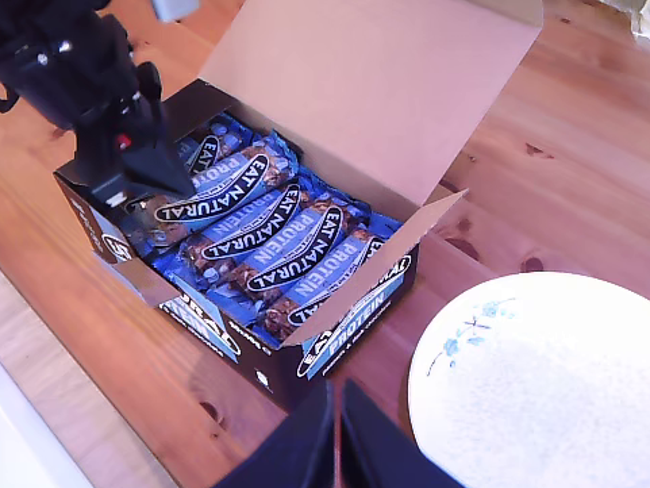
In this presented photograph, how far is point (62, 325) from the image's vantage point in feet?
1.551

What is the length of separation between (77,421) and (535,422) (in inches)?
12.11

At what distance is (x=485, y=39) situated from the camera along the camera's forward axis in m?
0.419

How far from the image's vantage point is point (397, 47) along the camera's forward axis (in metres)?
0.443

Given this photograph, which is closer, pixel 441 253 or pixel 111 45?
pixel 111 45

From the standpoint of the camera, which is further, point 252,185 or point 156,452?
point 252,185

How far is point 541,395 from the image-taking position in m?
0.400

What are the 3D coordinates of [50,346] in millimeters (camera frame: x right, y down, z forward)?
(-207, 78, 460)

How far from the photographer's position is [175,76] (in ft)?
2.214

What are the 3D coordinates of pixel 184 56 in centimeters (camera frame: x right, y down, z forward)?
(-15.8, -21.0, 69.9)

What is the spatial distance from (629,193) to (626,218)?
2.8 cm

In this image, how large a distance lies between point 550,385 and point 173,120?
13.19 inches

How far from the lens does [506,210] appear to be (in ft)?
1.693

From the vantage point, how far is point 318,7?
480mm

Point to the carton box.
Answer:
(350,321)

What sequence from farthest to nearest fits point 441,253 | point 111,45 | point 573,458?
point 441,253 → point 573,458 → point 111,45

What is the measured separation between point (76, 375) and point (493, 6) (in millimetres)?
389

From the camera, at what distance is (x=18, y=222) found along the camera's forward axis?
0.546 metres
